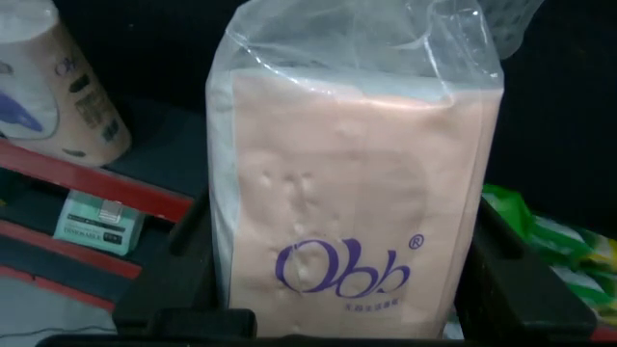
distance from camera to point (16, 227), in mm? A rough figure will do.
766 millimeters
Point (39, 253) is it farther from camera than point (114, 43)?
yep
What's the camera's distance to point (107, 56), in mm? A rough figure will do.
467 millimeters
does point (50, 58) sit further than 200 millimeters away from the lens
yep
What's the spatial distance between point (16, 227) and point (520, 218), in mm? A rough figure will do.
1012 millimeters
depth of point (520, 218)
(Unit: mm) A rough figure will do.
301 millimeters
